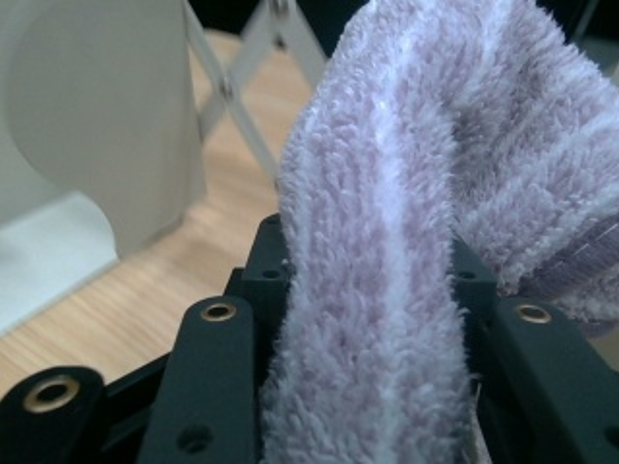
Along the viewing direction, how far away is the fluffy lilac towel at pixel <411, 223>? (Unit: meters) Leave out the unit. 0.076
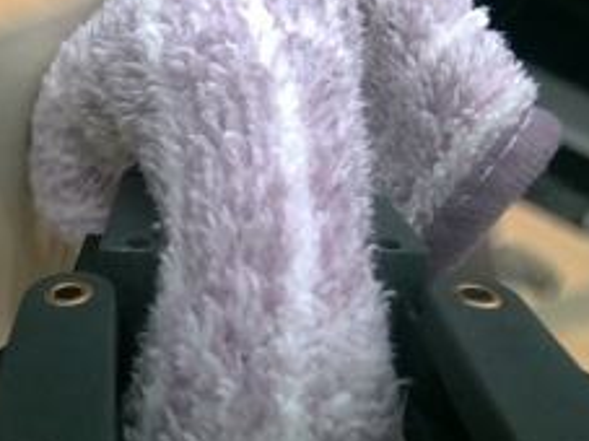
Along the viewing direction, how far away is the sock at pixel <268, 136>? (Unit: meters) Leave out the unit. 0.078
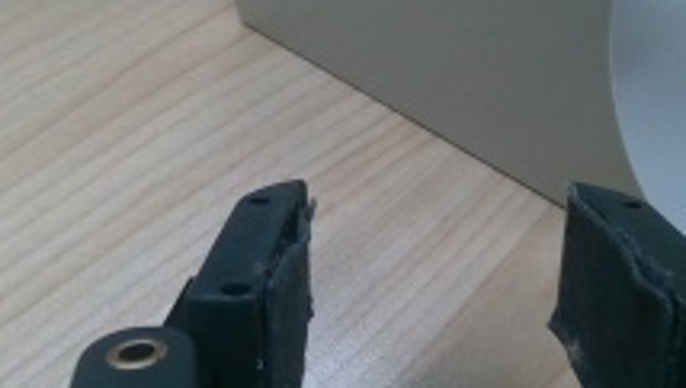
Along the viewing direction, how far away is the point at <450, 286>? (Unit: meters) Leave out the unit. 0.138
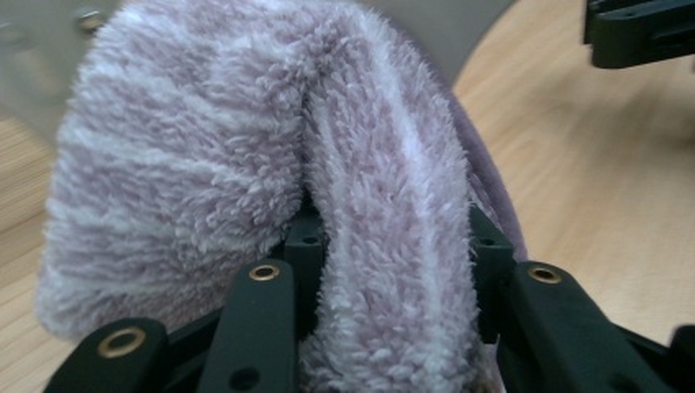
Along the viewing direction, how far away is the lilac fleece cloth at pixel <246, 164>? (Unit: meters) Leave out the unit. 0.082
